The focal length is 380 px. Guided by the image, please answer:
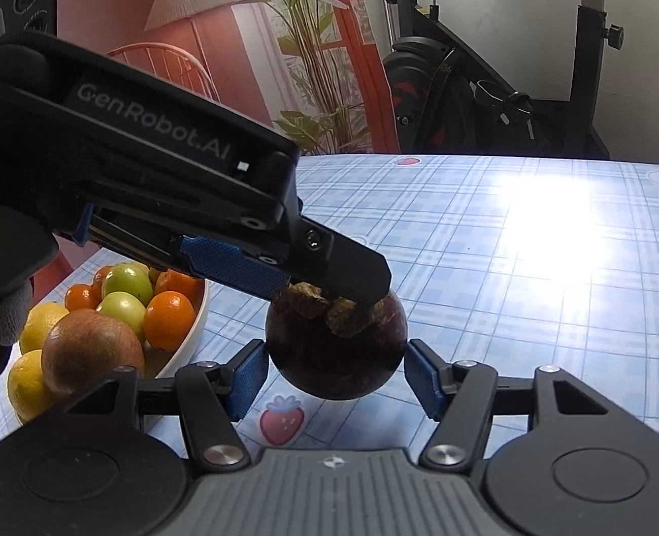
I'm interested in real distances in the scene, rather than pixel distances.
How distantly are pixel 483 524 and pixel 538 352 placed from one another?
14.9 cm

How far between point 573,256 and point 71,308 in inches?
15.30

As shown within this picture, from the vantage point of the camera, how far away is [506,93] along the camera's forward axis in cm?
71.2

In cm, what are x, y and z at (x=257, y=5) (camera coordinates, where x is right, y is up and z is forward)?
(-18.4, 66.0, 78.2)

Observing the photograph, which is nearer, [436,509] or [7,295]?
[436,509]

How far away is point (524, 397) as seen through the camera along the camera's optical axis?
0.086 meters

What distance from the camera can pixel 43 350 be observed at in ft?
0.546

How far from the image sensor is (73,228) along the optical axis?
9.5cm

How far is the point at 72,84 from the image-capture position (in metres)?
0.053

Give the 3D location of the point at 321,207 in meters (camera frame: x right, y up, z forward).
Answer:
(-0.008, 0.058, 0.362)

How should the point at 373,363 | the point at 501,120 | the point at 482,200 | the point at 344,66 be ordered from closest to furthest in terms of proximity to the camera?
the point at 373,363, the point at 482,200, the point at 501,120, the point at 344,66

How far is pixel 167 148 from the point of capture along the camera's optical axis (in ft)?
0.204

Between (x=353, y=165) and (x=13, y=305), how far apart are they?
1.261ft

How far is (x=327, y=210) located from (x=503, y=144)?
0.830m

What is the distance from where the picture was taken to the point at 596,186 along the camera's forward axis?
25.6 cm

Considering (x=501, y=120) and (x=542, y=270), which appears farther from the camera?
(x=501, y=120)

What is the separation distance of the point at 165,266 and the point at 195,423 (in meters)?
0.105

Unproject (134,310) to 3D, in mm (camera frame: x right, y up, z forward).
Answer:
(-131, -30, 232)

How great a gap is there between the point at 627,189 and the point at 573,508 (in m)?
0.307

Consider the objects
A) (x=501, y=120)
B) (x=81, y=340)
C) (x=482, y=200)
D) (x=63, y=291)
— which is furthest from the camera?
(x=501, y=120)

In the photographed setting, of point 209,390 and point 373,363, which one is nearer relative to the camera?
point 209,390

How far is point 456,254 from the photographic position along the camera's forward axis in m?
0.245

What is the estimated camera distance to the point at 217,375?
97 millimetres
